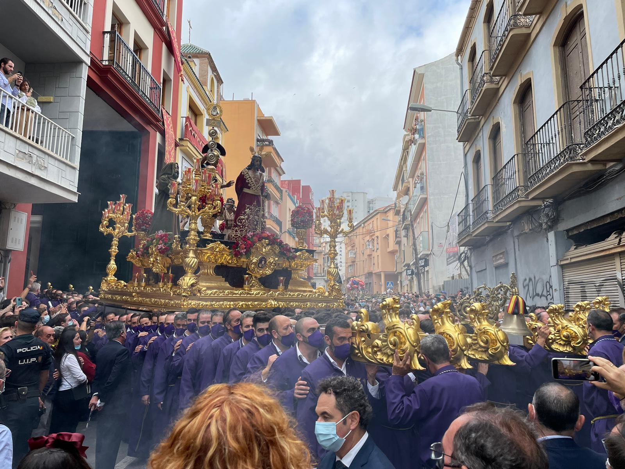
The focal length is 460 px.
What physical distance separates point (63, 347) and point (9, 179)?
4730 mm

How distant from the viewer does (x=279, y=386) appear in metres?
3.79

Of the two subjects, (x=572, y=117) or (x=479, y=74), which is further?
(x=479, y=74)

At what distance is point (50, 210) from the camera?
15.2 meters

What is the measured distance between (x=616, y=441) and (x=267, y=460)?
1.28 metres

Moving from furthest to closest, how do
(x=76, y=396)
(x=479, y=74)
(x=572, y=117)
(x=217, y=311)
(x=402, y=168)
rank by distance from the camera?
(x=402, y=168) → (x=479, y=74) → (x=572, y=117) → (x=217, y=311) → (x=76, y=396)

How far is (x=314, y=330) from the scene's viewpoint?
3896 millimetres

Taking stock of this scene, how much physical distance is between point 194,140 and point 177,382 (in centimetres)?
1542

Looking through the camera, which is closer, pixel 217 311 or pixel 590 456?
pixel 590 456

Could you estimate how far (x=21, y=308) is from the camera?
7340 mm

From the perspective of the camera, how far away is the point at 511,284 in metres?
4.37

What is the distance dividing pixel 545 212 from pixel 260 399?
1001 cm

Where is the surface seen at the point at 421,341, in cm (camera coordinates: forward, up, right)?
(300, -70, 71)

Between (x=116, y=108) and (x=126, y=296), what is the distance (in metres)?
6.21

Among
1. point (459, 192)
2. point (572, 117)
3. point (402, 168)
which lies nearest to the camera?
point (572, 117)

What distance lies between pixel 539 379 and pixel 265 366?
7.68 ft

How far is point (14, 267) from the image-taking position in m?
10.2

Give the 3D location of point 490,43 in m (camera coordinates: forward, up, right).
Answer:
(13.76, 5.74, 5.35)

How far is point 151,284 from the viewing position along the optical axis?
10.2 meters

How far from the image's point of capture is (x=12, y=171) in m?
7.89

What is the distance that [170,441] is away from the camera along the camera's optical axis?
137cm

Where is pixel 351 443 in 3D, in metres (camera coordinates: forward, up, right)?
(2.43, -1.11, 0.21)

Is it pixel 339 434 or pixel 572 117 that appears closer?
pixel 339 434
